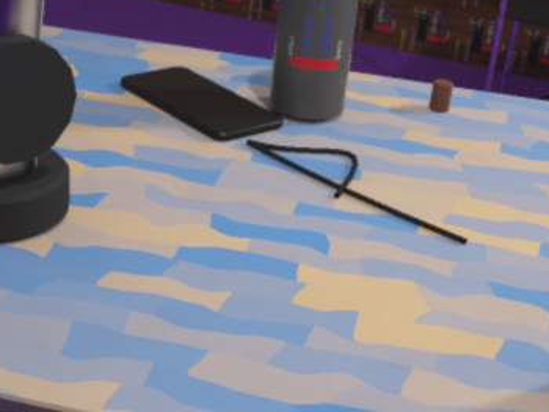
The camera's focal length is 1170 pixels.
Tell me how far into the scene the jar at (314, 36) sits, measured from the camera. In centimeters, please. A rough figure will do. 99
Please report the distance between the lens and the phone at (201, 104). In centimeters, please. A rough figure will do. 102
Please report the distance between the lens and the spot at (306, 171). In centimeters, please. A rough figure will do. 92
the depth at the spot at (11, 218), in centimeters? A rough figure will do. 77
Which is the far one, the spot at (38, 210) or the spot at (76, 36)? spot at (76, 36)
Length of the straight line joining the phone at (201, 104) and the jar at (314, 36), in centimeters? A rough figure will do. 12
Tell me the distance from the viewpoint to the spot at (68, 94). In centimeters, please. A rough figure will do. 77
what is distance of the spot at (256, 191) to the camera
In centimeters, please. A rough figure will do. 89
